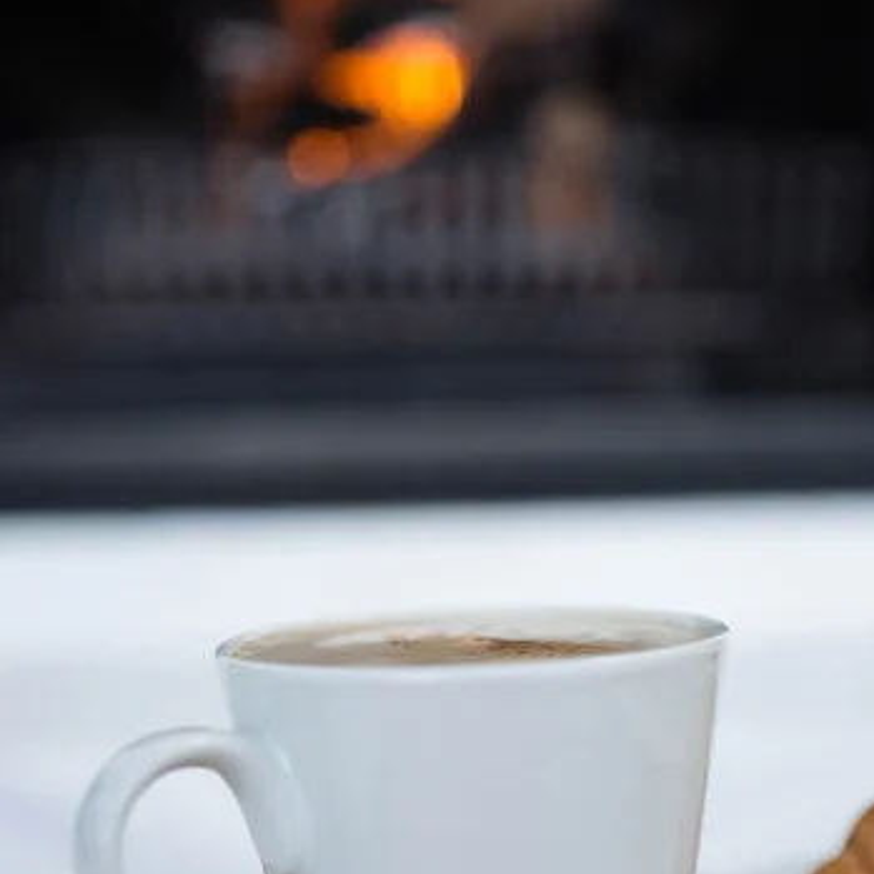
the mug rim observed depth (centimeters):
53.4
the surface at (269, 777) camera depth (centimeters):
46.9
the surface at (609, 795) camera depth (centimeters):
46.7
depth reading for the surface at (509, 762) (centimeters):
46.0
depth of the surface at (539, 827) (centimeters):
46.3
